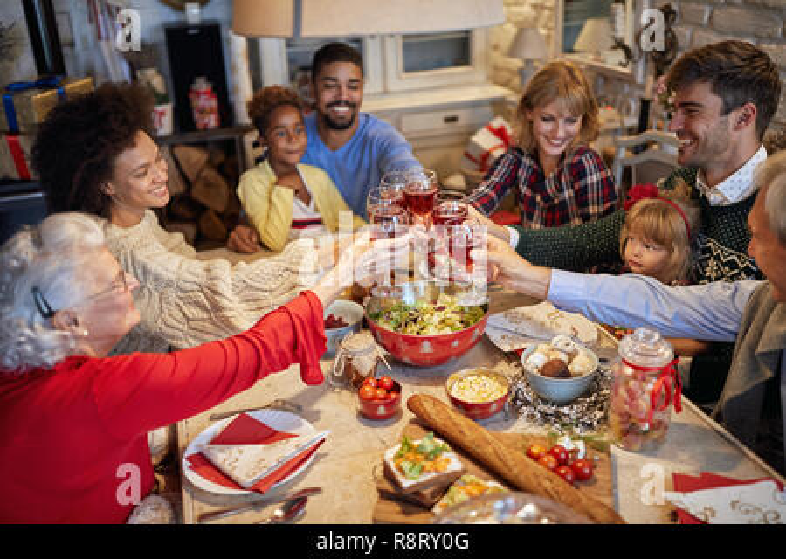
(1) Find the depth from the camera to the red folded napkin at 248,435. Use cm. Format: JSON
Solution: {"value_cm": 202.2}
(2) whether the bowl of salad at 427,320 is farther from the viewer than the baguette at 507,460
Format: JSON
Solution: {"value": true}
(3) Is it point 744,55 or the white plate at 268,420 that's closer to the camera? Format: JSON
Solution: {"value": "white plate at 268,420"}
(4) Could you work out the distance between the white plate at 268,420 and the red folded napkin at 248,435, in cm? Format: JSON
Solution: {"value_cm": 6.1}
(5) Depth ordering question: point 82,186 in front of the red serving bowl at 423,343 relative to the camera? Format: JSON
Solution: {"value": false}
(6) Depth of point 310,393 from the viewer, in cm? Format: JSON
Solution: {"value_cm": 217.2}
